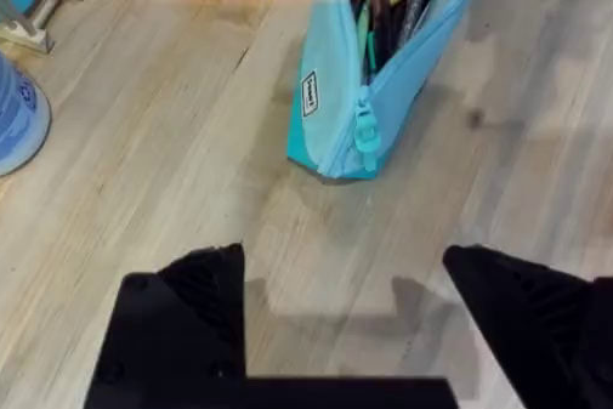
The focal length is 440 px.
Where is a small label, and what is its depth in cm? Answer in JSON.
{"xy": [310, 83], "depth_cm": 34.3}
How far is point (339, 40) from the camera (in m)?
0.302
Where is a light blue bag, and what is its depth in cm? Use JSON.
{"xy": [350, 113], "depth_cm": 29.5}
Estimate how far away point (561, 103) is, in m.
0.362
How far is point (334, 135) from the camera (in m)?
0.310
